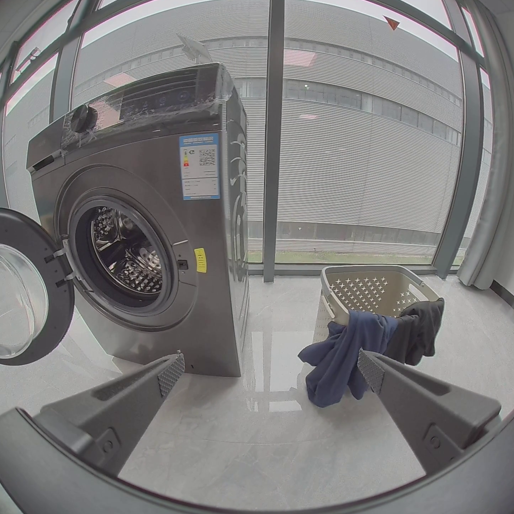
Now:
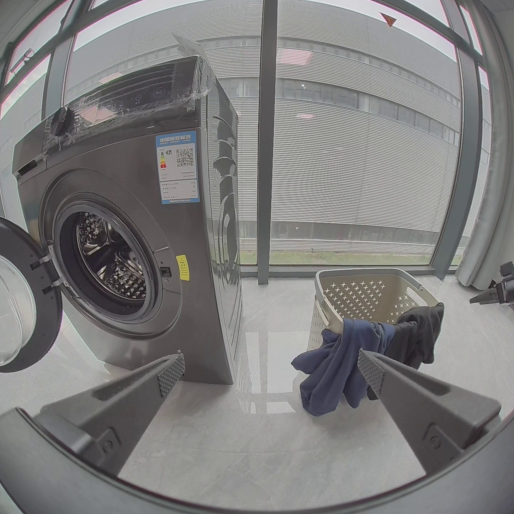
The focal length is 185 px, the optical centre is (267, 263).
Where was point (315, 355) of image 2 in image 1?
[321, 346]
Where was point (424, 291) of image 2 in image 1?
[426, 287]
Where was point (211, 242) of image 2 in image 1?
[227, 237]
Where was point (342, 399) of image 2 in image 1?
[347, 392]
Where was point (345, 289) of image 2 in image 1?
[349, 285]
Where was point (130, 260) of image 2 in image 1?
[140, 256]
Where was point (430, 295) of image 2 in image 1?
[431, 291]
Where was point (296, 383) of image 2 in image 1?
[302, 376]
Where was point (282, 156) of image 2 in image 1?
[286, 156]
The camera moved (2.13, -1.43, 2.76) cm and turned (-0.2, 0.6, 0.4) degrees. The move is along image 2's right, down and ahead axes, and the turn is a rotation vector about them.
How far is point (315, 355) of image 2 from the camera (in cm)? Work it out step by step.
Match in image 1: (321, 346)
Lens distortion: too large to triangulate
Depth: about 46.4 cm
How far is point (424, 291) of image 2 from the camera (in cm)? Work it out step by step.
Match in image 1: (426, 287)
Lens distortion: too large to triangulate
Depth: about 50.3 cm
